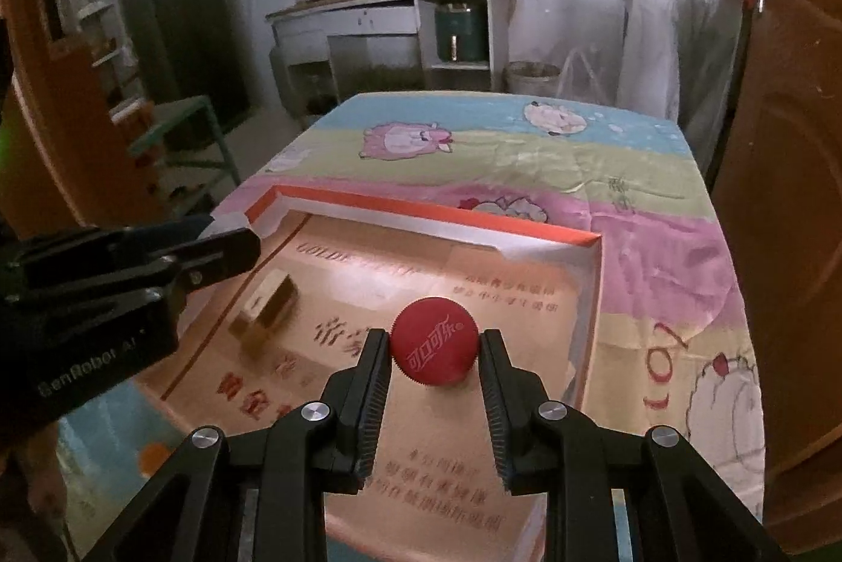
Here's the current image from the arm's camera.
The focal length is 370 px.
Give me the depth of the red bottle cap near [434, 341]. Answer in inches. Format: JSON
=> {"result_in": 4}
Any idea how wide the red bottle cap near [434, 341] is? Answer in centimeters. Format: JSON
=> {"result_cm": 3}
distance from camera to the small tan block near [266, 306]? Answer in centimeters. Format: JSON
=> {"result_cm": 24}
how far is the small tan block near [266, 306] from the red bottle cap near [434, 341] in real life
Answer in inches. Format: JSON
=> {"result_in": 7}
